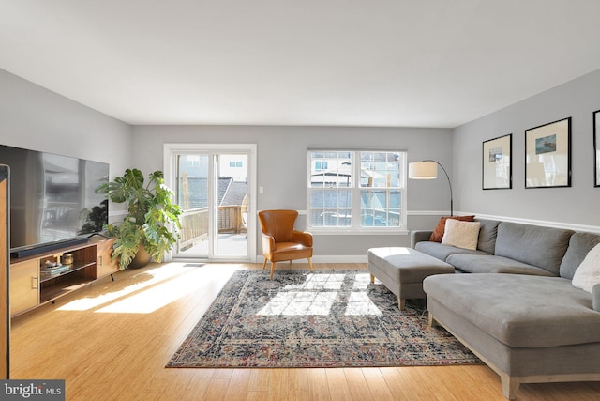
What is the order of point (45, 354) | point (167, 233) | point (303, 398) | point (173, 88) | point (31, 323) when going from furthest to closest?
point (167, 233)
point (173, 88)
point (31, 323)
point (45, 354)
point (303, 398)

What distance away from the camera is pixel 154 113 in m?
4.29

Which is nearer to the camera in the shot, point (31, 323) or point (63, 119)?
point (31, 323)

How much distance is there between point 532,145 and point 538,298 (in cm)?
233

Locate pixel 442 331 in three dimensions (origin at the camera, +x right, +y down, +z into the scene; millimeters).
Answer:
(1237, 1134, 2539)

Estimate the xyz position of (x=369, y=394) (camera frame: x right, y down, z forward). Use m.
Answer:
(0.42, 1.16, 1.75)

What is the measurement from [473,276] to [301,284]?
6.65 feet

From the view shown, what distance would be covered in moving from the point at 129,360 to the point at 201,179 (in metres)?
3.43

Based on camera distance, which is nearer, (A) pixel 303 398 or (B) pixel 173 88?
(A) pixel 303 398

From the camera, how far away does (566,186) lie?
303cm

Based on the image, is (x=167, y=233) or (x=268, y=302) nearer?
(x=268, y=302)

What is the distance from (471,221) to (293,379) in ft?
11.1

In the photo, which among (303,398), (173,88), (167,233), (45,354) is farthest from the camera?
(167,233)

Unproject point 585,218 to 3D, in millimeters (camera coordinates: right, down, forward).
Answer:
(2816, 176, 2877)

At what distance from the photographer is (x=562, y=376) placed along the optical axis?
169 cm

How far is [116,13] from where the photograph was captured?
1938 mm

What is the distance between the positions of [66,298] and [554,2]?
5.11 meters

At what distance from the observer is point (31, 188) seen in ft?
9.35

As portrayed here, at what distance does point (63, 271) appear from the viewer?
316cm

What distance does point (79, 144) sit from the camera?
3828 mm

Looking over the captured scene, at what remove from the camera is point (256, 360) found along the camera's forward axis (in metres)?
2.09

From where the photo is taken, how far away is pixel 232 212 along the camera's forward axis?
5.19m

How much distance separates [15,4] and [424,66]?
10.1ft
